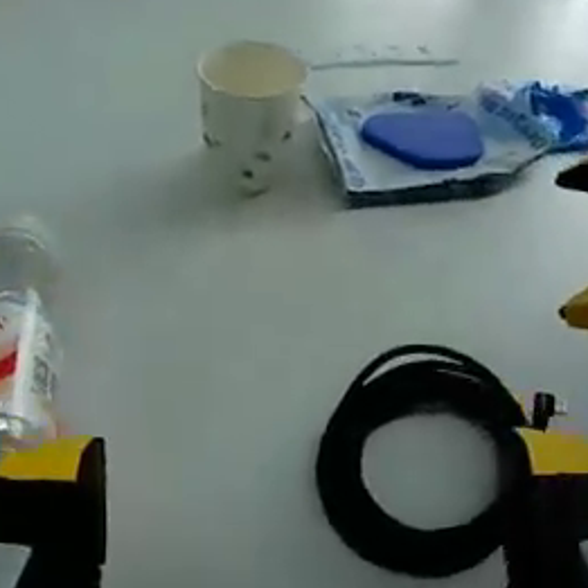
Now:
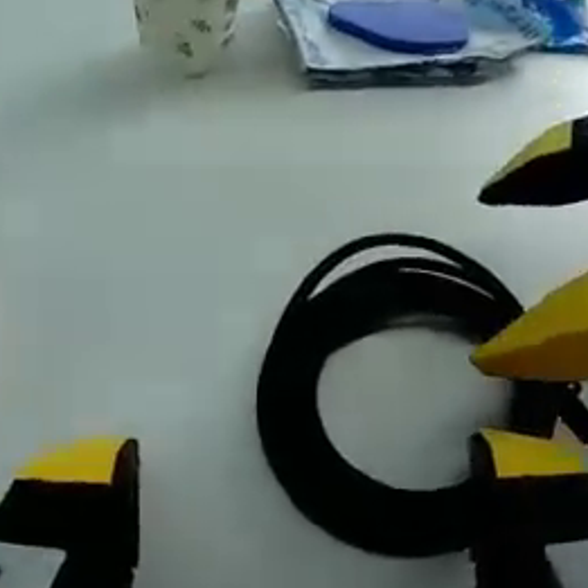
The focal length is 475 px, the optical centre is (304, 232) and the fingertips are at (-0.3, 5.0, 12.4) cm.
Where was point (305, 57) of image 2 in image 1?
[345, 180]
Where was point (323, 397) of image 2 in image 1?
[366, 464]
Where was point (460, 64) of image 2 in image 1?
[476, 180]
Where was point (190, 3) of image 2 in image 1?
[254, 138]
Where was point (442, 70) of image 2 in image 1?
[461, 186]
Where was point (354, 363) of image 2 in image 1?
[391, 439]
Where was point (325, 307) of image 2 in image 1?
[373, 394]
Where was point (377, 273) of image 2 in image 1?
[410, 374]
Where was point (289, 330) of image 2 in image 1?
[346, 410]
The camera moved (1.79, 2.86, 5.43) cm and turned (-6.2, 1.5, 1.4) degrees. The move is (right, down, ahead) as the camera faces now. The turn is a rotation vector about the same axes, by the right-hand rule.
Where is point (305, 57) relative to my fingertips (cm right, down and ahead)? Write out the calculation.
Match in image 1: (345, 180)
Lens distortion: too large to triangulate
Depth by eye ~ 24.3 cm
Right of the camera ~ 0.0 cm
Down from the camera ~ -9.4 cm
Offset = (right, down, depth) - fingertips = (0.0, -9.4, 24.3) - (-0.3, 5.0, 12.4) = (0.3, -14.4, 11.9) cm
Would closing now pinch that exact spot? no
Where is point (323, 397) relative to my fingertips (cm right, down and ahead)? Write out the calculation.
Match in image 1: (366, 464)
Lens distortion: too large to triangulate
Depth by eye ~ 14.7 cm
Right of the camera ~ 0.6 cm
Down from the camera ~ 5.3 cm
Offset = (right, down, depth) - fingertips = (0.6, 5.3, 14.7) - (-0.3, 5.0, 12.4) = (0.9, 0.3, 2.3) cm
Would closing now pinch that exact spot? no
